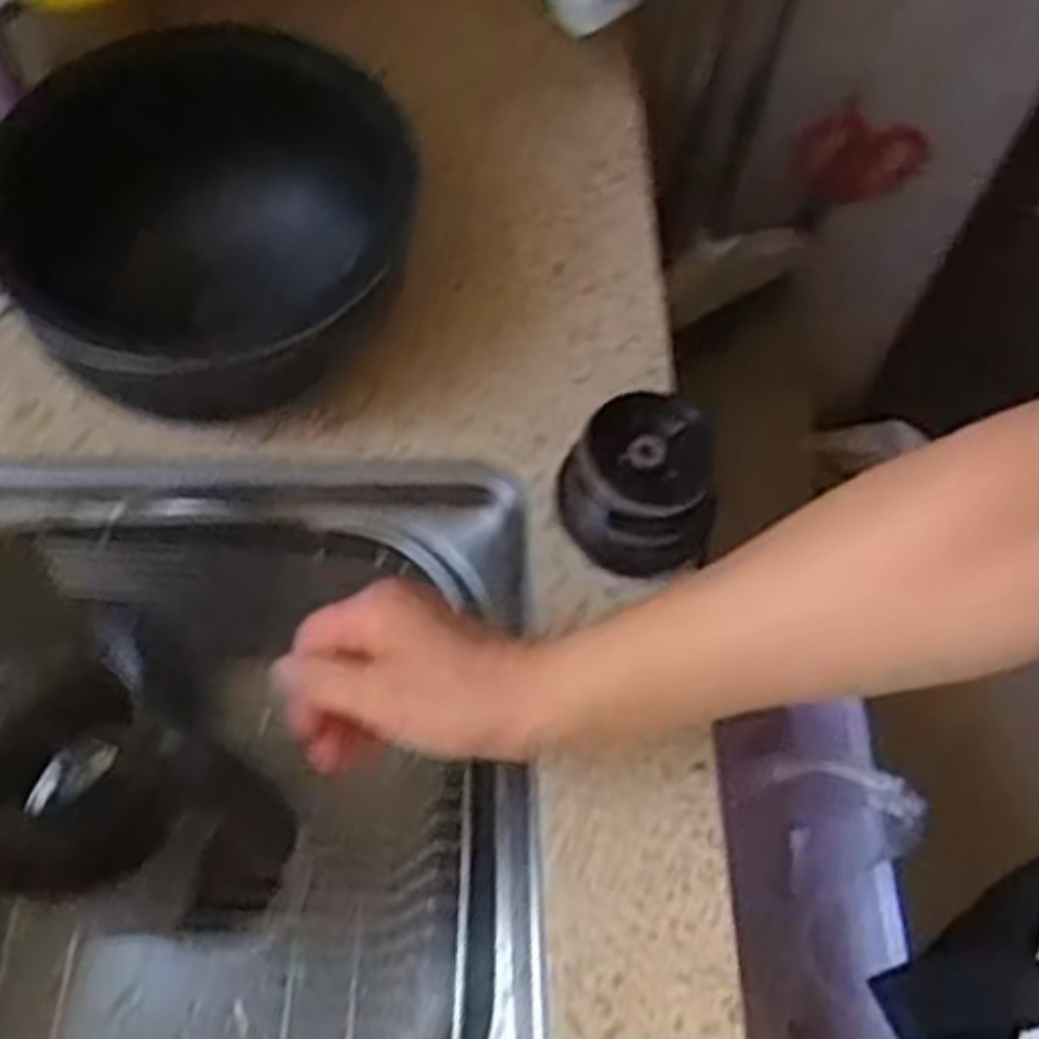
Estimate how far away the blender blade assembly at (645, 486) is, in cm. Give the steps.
Endpoints: (635, 390), (635, 581)
Actual size ≈ 10.0 cm
Size in the image = 581 - 390 = 191 px
Focal length ≈ 1200 px
Depth = focal length * actual size / size in the image = 1200 * 10.0 / 191 = 62.8 cm
